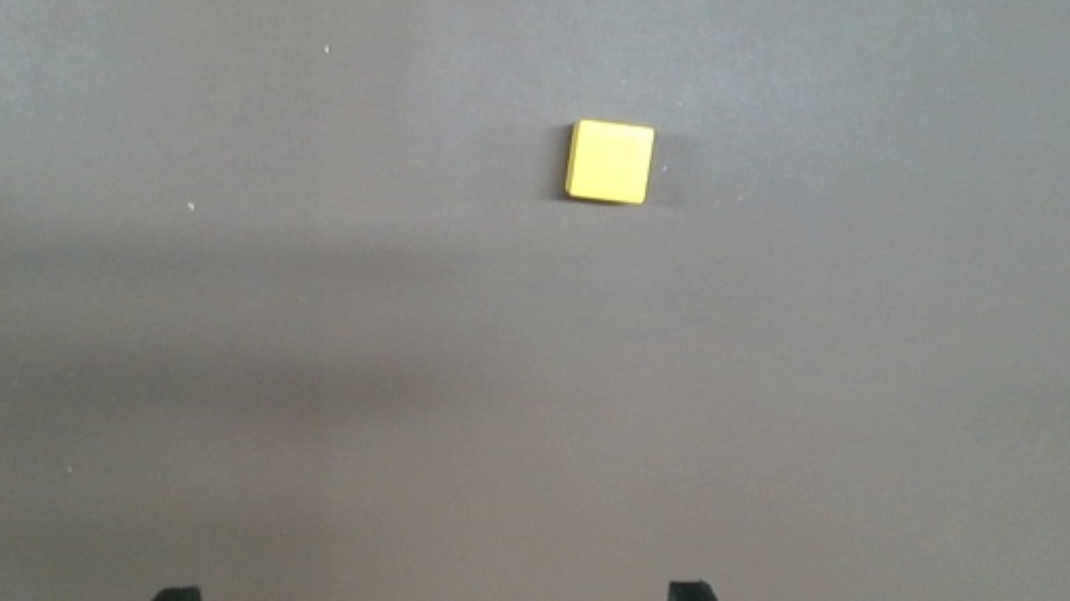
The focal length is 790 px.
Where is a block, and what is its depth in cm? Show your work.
Position in the image: (611, 158)
Edge pixels: (603, 202), (613, 121)
Size in the image = sqrt((613 - 603)^2 + (202 - 121)^2) = 82 px
Actual size ≈ 5.3 cm
Depth = focal length * actual size / size in the image = 790 * 5.3 / 82 = 51.1 cm
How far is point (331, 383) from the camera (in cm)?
60.4
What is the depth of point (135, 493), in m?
0.63
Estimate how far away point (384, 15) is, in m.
0.55
